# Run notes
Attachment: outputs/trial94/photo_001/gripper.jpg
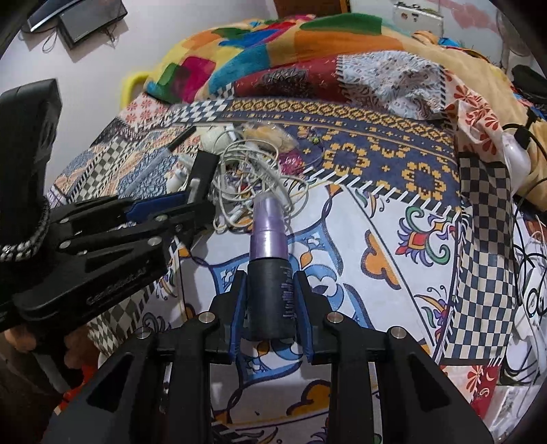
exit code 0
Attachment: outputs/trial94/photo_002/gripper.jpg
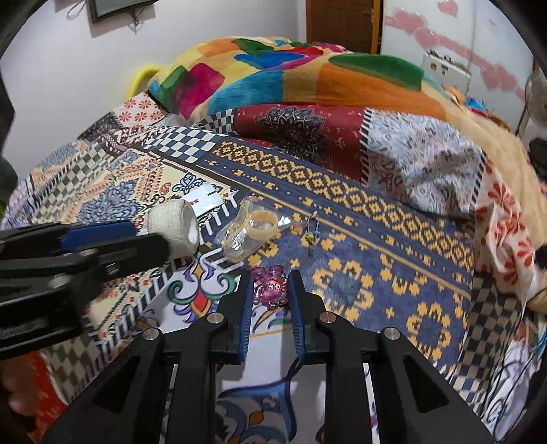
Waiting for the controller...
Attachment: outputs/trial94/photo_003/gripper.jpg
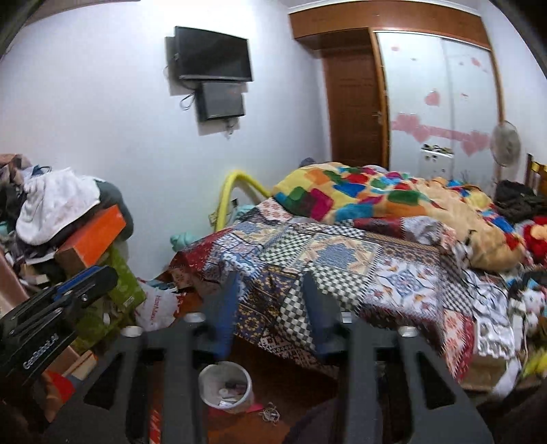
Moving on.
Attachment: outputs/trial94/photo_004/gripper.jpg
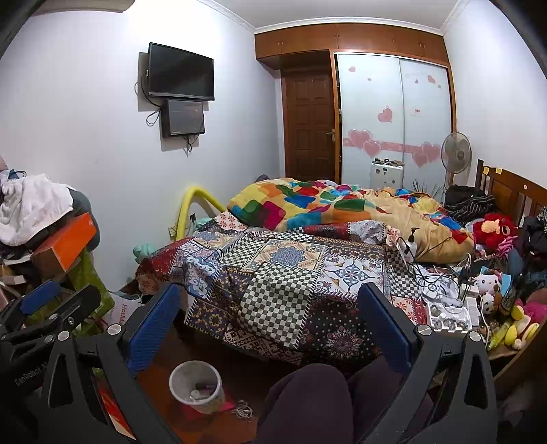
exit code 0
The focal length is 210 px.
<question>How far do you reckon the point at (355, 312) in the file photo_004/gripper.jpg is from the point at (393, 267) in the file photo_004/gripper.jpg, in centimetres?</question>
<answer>33.2 cm</answer>
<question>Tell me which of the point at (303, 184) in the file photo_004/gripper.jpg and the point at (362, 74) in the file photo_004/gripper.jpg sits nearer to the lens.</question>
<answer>The point at (303, 184) in the file photo_004/gripper.jpg</answer>
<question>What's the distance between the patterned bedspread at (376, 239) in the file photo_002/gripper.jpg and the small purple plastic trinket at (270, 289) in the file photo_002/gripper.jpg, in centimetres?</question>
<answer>8.4 cm</answer>
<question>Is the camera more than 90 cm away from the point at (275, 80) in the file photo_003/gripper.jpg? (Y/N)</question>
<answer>Y</answer>
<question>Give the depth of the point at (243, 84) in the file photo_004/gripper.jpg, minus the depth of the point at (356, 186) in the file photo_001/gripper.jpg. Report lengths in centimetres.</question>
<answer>192.7 cm</answer>
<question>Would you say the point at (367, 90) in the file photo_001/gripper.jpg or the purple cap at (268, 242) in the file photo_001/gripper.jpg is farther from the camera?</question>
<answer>The point at (367, 90) in the file photo_001/gripper.jpg</answer>
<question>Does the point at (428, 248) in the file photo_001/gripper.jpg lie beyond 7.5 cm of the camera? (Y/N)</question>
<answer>Y</answer>
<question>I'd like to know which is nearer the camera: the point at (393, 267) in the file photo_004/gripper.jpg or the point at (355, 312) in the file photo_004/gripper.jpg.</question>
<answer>The point at (355, 312) in the file photo_004/gripper.jpg</answer>
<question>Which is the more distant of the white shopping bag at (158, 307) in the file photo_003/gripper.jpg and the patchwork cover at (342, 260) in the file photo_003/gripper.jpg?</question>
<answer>The white shopping bag</answer>
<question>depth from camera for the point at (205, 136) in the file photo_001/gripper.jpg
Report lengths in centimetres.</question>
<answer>17.2 cm</answer>
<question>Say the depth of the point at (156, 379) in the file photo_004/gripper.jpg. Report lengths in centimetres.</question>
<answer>66.1 cm</answer>
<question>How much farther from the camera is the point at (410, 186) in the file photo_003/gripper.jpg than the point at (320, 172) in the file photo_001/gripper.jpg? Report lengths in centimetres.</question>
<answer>89.3 cm</answer>
